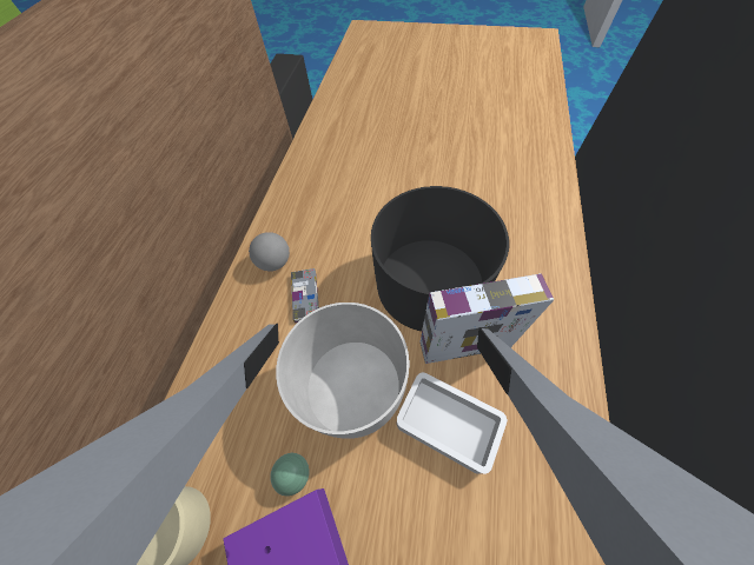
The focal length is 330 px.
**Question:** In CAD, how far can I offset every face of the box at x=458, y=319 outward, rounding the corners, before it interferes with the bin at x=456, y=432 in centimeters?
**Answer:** 2.0 cm.

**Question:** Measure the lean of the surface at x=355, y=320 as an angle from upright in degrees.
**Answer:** 3°.

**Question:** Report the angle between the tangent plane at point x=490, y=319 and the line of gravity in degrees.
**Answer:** 0°.

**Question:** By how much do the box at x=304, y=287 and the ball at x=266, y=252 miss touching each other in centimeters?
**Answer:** 1.5 cm.

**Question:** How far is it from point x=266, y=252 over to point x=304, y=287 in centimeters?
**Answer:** 7.1 cm.

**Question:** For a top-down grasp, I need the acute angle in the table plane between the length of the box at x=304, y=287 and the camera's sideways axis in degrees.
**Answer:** 81°.

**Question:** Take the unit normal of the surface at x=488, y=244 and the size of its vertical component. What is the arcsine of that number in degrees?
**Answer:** 1°.

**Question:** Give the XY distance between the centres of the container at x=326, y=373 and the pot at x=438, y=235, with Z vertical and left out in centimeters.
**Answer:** 18.0 cm.

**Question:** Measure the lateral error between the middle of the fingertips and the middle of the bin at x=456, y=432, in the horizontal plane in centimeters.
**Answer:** 7.0 cm.

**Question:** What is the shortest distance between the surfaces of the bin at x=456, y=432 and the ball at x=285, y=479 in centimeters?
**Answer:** 10.4 cm.

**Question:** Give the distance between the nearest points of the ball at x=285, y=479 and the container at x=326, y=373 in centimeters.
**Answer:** 3.2 cm.

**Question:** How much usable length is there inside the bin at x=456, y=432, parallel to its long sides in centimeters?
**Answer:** 9.4 cm.

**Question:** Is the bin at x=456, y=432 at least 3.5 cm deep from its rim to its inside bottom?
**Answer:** No.

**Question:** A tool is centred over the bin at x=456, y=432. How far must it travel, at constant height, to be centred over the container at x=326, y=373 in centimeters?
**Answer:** 12.0 cm.

